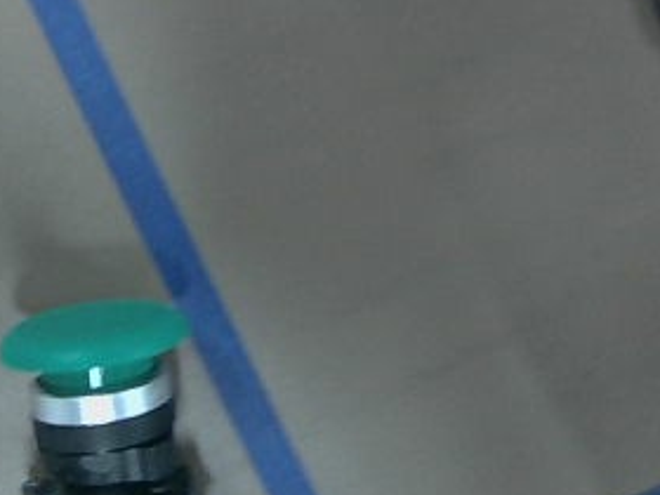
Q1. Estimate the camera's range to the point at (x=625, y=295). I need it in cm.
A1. 25.3 cm.

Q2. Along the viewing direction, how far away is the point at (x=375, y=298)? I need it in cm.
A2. 24.7 cm.

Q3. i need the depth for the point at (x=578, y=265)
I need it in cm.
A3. 25.2 cm.

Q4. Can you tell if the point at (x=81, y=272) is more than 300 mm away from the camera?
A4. No.

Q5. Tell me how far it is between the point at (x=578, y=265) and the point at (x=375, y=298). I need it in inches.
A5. 1.8 in.

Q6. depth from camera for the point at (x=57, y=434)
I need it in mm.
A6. 213 mm.

